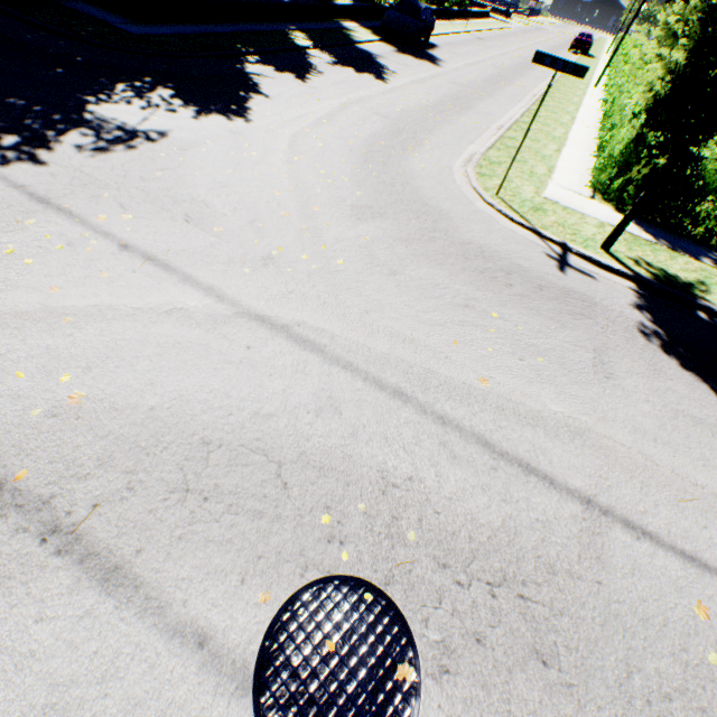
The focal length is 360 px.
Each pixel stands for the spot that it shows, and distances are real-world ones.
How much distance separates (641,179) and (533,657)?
10231mm

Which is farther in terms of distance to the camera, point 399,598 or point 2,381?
point 2,381

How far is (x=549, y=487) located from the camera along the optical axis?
3701mm

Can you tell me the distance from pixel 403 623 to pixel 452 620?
396 mm

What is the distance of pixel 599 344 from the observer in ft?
18.0

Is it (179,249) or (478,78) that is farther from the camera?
(478,78)

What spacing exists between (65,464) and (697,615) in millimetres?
5579

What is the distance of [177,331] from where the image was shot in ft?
13.3

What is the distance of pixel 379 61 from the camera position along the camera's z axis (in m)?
16.0

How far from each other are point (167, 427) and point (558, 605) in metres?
3.75

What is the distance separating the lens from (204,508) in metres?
2.95

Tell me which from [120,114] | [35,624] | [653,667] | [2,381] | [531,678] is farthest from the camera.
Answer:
[120,114]

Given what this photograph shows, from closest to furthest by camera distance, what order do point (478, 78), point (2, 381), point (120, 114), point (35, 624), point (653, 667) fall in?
point (35, 624) < point (653, 667) < point (2, 381) < point (120, 114) < point (478, 78)

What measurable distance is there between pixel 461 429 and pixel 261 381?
224 cm

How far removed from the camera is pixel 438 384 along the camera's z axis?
14.1 feet

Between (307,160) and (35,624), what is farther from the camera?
(307,160)

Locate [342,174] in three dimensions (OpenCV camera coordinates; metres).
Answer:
(-0.34, -3.90, 7.58)

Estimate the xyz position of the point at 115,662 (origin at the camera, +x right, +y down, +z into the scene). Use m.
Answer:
(-1.54, 1.93, 2.27)

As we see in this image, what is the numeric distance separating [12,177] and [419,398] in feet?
22.2

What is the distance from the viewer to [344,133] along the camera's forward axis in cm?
916

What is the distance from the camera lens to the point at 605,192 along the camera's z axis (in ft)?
33.5

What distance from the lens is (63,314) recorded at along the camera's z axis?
3918 mm

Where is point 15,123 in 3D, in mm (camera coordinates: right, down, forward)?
(-6091, -4163, 6359)
